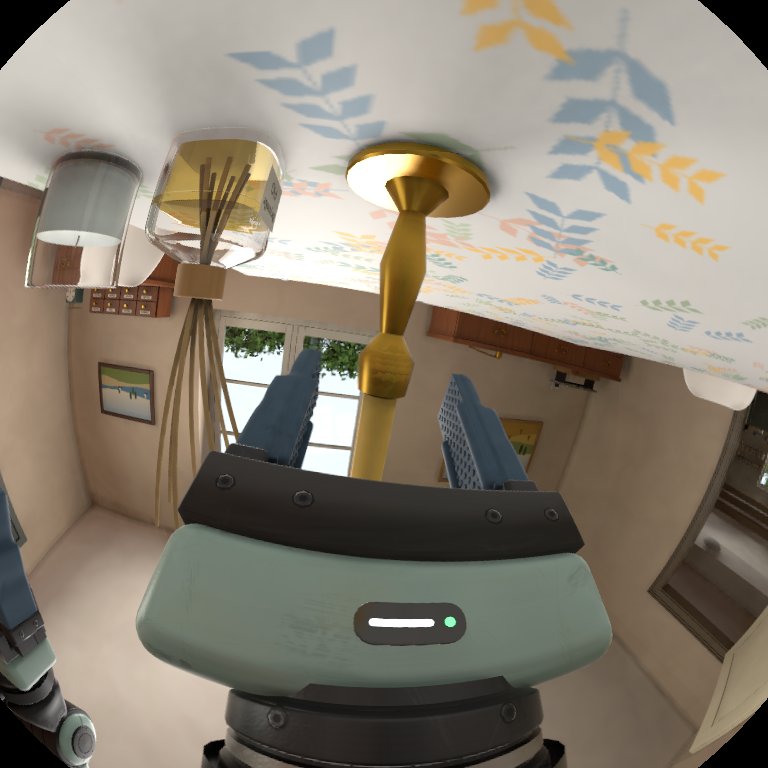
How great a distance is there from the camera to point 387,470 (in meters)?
2.09

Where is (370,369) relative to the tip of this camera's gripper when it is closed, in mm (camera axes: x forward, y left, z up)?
(11, 7, 9)

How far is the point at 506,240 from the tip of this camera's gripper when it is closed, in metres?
0.18

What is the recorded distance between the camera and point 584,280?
0.853ft

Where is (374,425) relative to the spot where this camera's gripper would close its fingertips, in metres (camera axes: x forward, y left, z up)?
(0.022, 0.005, -0.024)

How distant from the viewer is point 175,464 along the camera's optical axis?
0.447ft

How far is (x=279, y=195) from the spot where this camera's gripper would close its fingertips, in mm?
136

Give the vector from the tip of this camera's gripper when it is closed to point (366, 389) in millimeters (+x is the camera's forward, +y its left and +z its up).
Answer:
(15, 10, -2)

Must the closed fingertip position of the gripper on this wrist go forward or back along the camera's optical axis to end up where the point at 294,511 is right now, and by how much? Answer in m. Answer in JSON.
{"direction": "back", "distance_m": 0.099}

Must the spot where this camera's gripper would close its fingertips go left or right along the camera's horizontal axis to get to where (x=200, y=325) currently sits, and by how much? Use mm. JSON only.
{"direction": "left", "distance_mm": 103}

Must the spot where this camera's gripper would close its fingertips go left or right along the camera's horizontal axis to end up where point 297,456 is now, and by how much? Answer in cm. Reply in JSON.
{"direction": "left", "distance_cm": 3.3}

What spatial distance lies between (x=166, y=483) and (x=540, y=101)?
102.80 inches

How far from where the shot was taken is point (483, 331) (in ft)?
4.94

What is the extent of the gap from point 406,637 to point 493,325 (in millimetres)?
1624

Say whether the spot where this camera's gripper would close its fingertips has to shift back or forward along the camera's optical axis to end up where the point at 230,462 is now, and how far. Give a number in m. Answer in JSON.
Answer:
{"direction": "back", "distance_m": 0.092}

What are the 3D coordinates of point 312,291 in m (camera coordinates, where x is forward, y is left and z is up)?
(1.719, 0.433, 0.561)

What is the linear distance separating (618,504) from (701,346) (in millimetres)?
2264

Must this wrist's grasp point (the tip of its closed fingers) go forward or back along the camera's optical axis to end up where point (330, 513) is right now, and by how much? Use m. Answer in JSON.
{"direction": "back", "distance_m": 0.097}

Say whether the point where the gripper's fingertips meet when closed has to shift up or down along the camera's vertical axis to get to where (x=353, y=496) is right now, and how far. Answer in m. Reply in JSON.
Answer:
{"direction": "down", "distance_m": 0.023}

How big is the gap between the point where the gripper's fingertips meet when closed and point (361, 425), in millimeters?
38
